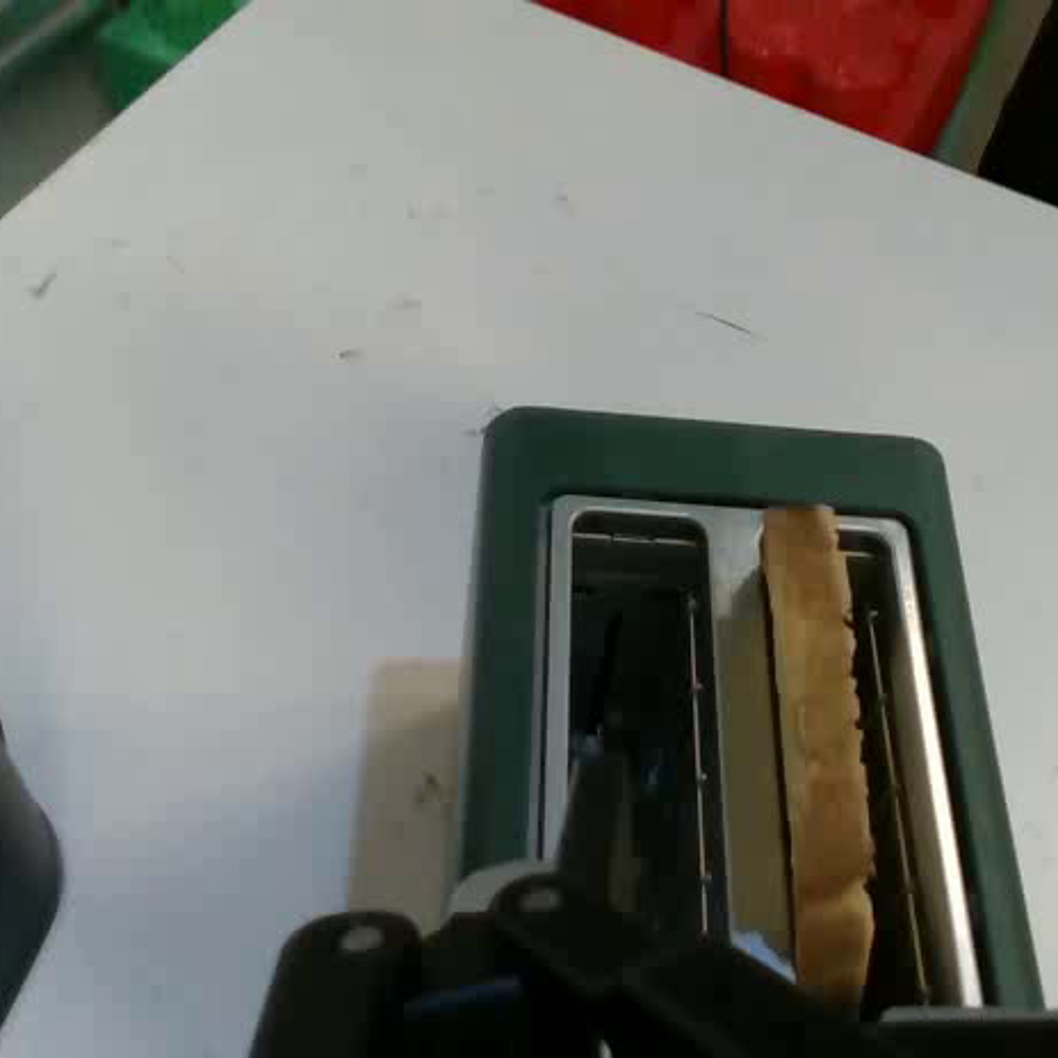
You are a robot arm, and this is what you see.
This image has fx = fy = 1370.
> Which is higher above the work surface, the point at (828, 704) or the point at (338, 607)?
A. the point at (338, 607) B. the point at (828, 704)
B.
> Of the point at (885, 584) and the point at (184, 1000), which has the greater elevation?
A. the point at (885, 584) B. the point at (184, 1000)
A.
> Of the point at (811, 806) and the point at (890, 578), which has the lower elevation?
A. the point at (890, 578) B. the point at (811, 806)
A.
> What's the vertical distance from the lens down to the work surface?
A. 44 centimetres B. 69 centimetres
A.
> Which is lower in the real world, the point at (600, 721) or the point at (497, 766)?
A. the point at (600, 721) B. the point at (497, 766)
A.
